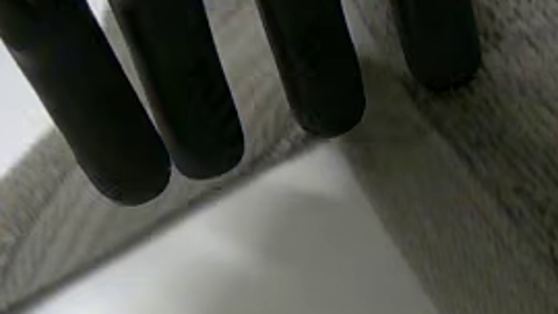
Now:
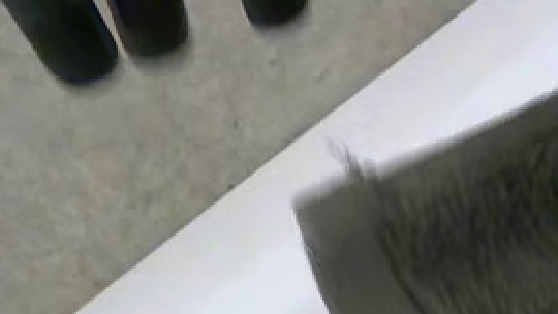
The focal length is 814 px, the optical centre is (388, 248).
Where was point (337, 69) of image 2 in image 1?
out of view
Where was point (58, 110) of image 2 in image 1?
out of view
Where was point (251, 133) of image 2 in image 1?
out of view
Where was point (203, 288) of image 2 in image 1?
out of view
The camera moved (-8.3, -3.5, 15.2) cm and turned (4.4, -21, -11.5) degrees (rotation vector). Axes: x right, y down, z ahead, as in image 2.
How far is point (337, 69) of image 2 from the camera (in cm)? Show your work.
Same point in image 1: out of view, so can't triangulate
Depth by eye ~ 54.8 cm
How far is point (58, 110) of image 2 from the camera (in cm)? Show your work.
Same point in image 1: out of view, so can't triangulate
Depth by eye ~ 50.2 cm
